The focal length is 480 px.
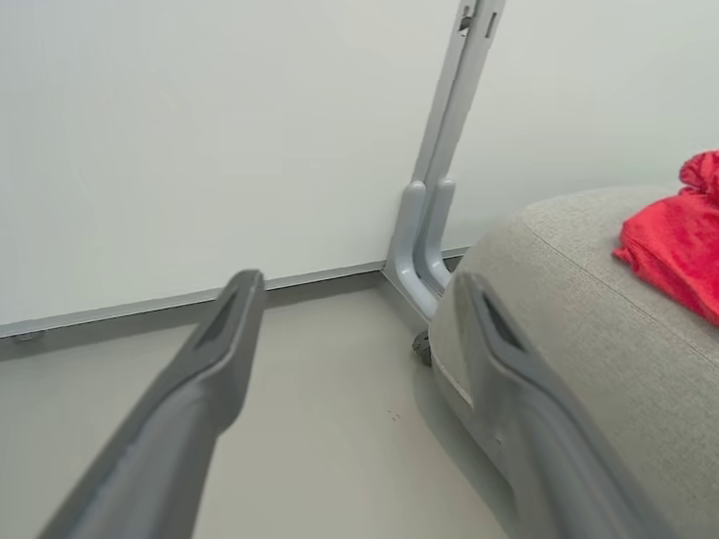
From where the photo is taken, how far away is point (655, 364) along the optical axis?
1.337 ft

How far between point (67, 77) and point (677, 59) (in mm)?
1073

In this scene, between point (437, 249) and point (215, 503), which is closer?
point (215, 503)

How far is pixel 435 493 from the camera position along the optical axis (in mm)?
598

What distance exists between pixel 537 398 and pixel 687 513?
1.399 feet

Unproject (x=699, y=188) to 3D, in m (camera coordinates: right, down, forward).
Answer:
(0.346, -0.082, 0.484)

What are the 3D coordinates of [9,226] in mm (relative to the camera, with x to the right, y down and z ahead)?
(-384, -48, 501)

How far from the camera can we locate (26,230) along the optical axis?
515 mm

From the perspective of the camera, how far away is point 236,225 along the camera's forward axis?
655mm

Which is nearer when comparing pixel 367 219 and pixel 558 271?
pixel 558 271

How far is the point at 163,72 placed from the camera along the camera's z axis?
1.624 ft

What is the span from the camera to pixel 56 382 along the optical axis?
0.601 m

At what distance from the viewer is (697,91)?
3.439 feet

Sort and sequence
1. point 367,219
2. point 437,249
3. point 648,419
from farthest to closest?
1. point 437,249
2. point 367,219
3. point 648,419

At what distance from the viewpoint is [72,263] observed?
564mm

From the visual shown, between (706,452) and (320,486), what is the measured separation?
394mm

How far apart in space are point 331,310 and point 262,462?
307mm

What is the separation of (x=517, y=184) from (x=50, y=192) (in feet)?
2.531

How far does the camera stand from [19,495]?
487 mm

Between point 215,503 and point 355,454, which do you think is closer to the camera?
point 215,503

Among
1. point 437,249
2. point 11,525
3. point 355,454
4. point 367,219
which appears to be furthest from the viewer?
point 437,249

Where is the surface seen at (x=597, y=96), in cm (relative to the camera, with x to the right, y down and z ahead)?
(44.4, -32.5, 88.8)

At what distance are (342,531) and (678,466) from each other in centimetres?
34.3
